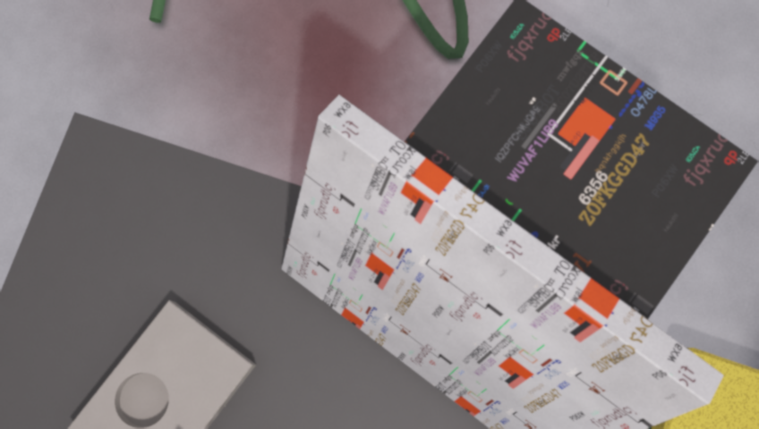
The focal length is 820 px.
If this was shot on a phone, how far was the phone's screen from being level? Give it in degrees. 10
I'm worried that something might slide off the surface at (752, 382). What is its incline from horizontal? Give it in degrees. 0
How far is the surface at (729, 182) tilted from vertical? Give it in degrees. 90
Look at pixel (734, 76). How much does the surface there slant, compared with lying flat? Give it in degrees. 0
